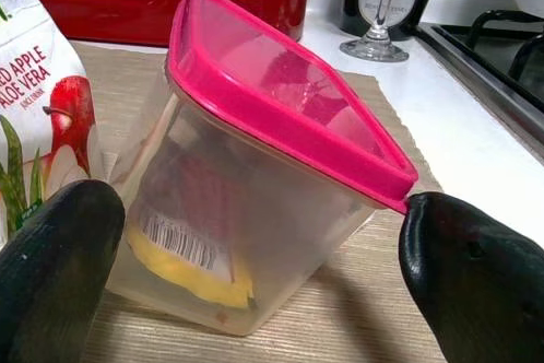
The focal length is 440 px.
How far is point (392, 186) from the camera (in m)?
0.089
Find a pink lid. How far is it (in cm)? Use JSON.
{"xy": [286, 119], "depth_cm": 8.3}
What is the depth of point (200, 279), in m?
0.112
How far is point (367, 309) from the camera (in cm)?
13.4
